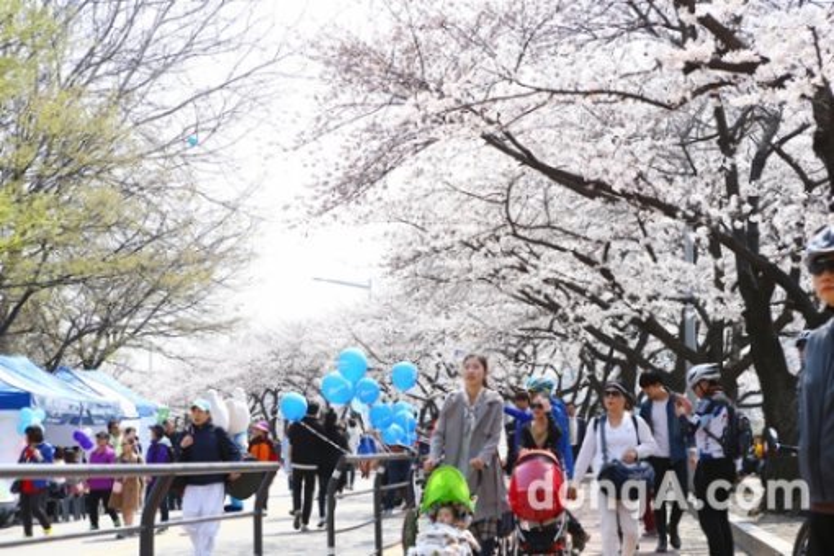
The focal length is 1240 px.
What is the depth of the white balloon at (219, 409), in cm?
1125.8
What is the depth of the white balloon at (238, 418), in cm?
1210.9
